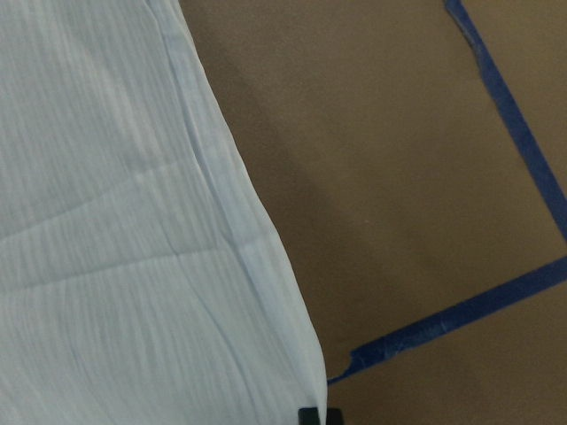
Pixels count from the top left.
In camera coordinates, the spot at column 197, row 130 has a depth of 19.8 centimeters.
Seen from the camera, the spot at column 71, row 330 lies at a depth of 18.7 centimeters.
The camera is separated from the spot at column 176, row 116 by 20.0 centimeters.
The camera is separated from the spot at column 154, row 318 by 18.6 centimeters.
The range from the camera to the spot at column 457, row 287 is 18.9 centimeters.
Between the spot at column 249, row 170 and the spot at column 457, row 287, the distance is 11.2 centimeters.
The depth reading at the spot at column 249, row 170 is 20.1 centimeters.
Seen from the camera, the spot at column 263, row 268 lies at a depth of 18.3 centimeters.
